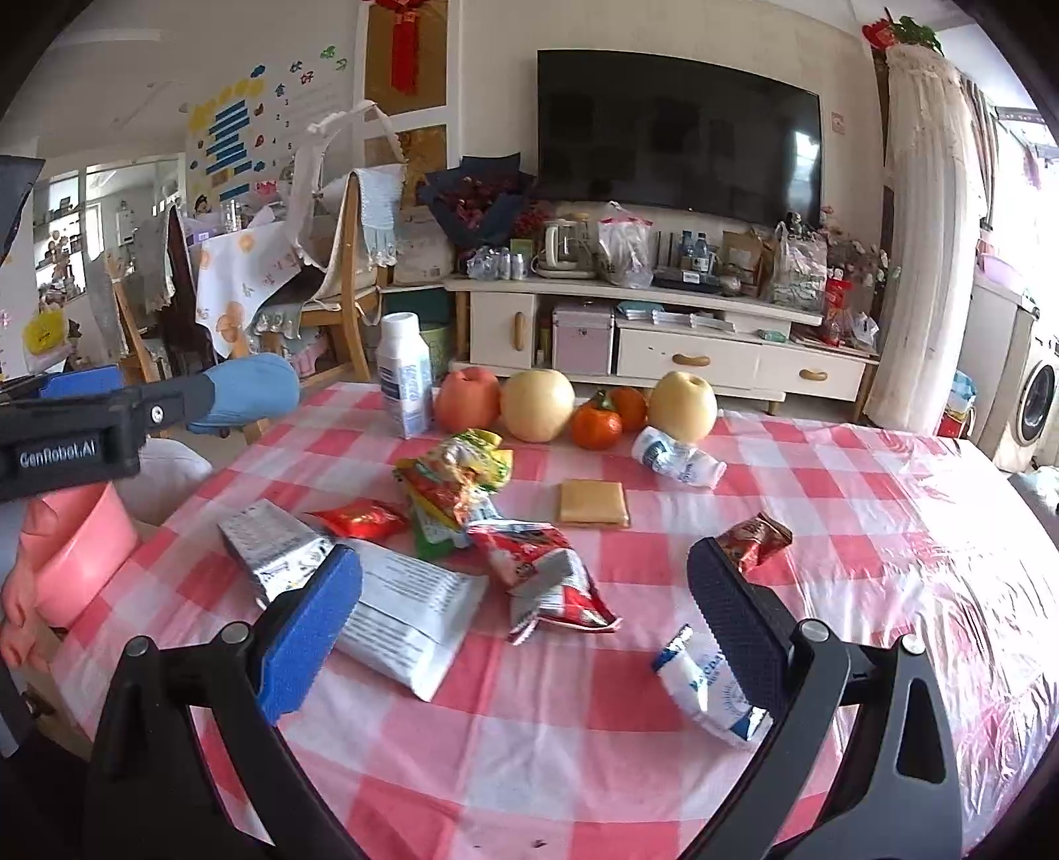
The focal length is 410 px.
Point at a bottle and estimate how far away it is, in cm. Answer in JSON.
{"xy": [404, 378], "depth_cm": 41.1}
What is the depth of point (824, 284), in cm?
115.8
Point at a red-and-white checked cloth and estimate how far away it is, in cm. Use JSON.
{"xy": [828, 503], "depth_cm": 32.8}
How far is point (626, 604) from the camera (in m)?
0.255
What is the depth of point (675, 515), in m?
0.332
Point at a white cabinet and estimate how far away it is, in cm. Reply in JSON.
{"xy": [662, 340], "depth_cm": 137.0}
